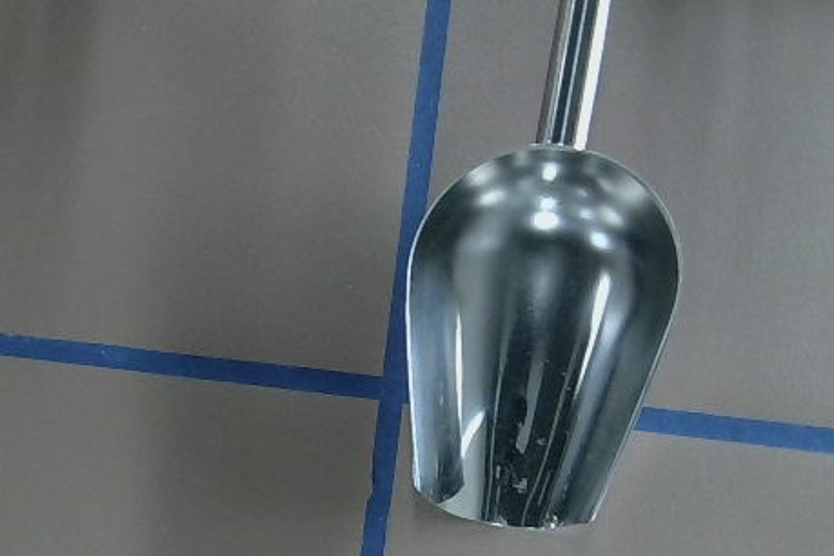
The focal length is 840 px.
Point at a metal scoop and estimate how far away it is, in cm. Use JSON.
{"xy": [540, 358], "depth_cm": 31.6}
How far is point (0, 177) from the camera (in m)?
0.374
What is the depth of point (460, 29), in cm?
35.3
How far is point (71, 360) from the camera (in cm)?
36.7
